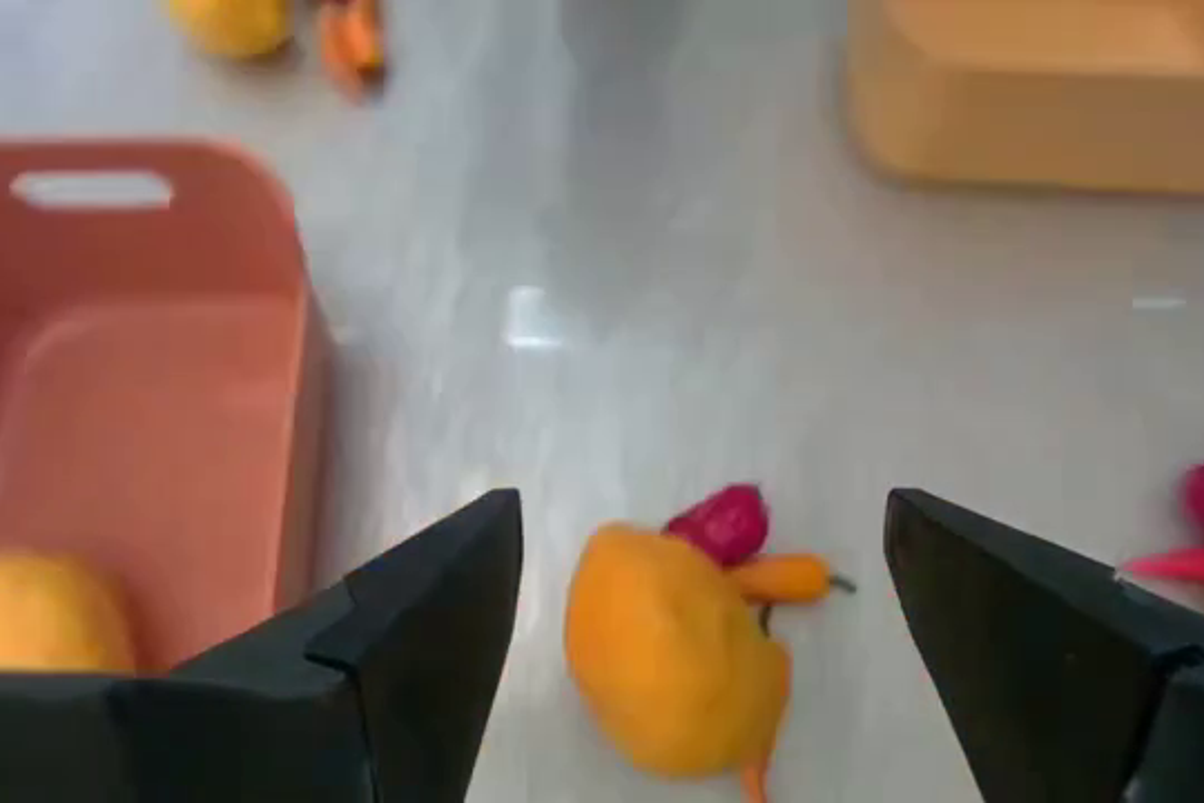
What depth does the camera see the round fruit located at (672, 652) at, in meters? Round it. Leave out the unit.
0.19

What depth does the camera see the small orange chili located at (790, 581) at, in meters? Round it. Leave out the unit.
0.24

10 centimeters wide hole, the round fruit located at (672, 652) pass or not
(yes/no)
Yes

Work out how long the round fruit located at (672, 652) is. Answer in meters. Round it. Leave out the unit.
0.08

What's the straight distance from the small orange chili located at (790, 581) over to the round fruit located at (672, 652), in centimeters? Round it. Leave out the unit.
7

